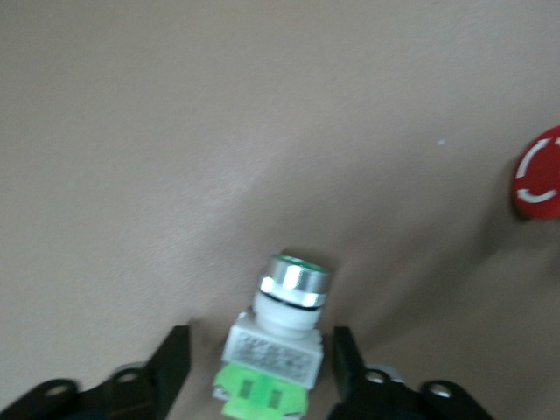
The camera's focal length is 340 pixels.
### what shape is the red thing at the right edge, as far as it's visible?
It looks round, though the frame cuts part of it off.

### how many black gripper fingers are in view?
two

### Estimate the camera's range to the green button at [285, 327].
About 134 millimetres.

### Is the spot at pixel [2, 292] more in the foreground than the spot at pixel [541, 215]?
No.

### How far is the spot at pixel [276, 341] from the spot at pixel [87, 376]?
About 101 millimetres.

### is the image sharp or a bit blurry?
It's a bit blurry, with soft edges and little fine detail.

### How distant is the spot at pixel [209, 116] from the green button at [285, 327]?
About 102 millimetres.

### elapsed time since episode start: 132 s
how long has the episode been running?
132 s

